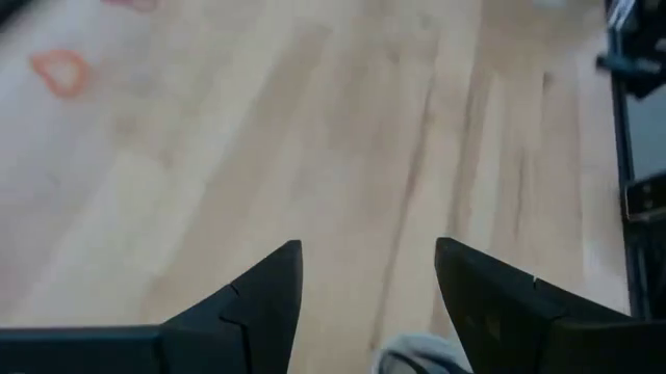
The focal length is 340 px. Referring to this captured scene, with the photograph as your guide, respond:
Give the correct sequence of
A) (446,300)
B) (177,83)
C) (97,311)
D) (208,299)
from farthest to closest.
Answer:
(177,83), (97,311), (446,300), (208,299)

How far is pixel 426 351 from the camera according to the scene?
0.280 meters

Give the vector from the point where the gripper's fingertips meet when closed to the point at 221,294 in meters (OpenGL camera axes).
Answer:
(-0.034, -0.002, 0.040)

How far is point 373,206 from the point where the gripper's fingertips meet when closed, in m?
0.224

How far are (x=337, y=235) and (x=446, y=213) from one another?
0.113 metres

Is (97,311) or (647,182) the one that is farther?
(647,182)

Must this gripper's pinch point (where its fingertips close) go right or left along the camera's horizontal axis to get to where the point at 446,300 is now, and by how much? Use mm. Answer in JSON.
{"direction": "right", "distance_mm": 22}

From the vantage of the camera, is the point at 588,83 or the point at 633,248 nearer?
the point at 633,248

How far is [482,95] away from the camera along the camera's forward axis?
409mm

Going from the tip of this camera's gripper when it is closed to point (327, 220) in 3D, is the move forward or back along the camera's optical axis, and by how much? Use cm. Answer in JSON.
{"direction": "forward", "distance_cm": 21.2}

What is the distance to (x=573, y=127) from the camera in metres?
0.402

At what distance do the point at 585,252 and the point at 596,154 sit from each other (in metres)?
0.130

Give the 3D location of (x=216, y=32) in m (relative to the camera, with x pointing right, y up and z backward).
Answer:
(-0.145, 0.194, -0.410)

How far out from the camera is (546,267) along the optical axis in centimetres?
32.3

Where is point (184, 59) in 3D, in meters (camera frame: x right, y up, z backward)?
(-0.175, 0.152, -0.387)

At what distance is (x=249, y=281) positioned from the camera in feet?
0.250

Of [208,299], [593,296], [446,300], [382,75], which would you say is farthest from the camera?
[382,75]

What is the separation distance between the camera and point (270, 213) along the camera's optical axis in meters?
0.319

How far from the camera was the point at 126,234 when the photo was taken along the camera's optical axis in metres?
0.296

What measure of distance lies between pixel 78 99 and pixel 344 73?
289 mm

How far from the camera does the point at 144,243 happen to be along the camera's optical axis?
11.59 inches

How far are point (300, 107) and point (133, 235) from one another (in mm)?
207

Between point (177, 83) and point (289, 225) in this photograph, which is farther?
point (177, 83)

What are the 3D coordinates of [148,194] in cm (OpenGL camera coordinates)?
(-17.5, -0.4, -31.4)

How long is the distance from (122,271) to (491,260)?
0.300 meters

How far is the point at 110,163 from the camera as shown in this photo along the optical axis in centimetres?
32.3

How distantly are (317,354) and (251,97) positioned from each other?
270mm
